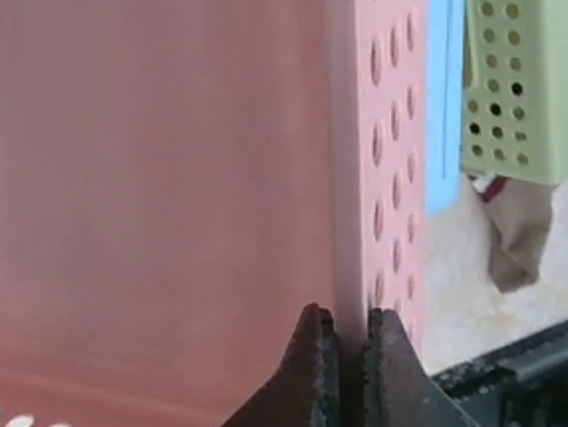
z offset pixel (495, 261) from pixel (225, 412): 12.9 inches.
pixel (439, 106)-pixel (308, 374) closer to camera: Pixel (308, 374).
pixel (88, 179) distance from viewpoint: 9.0 inches.
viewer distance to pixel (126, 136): 8.6 inches.
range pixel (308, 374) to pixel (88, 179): 5.4 inches.
